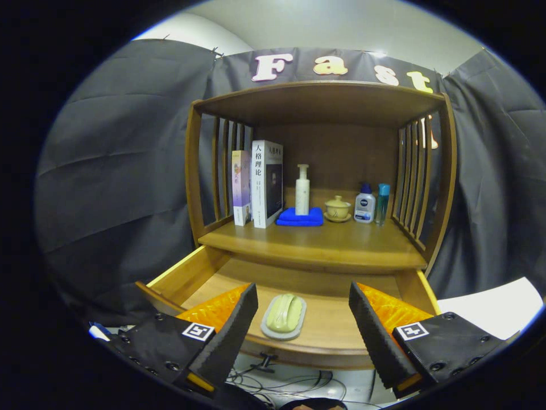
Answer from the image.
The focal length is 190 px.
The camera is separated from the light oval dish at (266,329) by 24.7 cm.
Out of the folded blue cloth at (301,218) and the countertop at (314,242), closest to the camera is the countertop.
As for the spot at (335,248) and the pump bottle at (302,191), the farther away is the pump bottle at (302,191).
